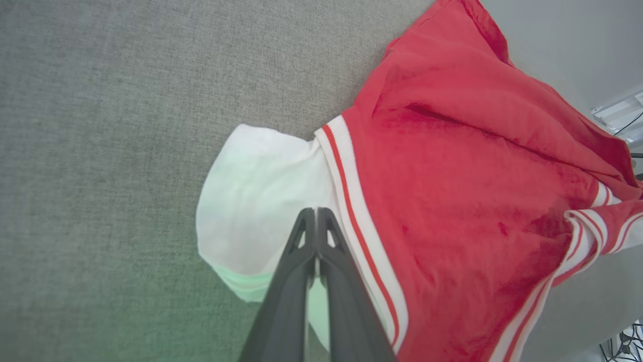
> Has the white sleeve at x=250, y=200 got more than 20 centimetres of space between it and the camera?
No
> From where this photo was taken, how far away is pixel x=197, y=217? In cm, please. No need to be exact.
11 centimetres
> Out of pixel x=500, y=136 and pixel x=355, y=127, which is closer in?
Pixel x=355, y=127
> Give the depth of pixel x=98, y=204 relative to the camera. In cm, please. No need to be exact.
10 centimetres
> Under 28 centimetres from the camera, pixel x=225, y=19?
Yes
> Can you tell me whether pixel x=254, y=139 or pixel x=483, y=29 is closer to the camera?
Pixel x=254, y=139
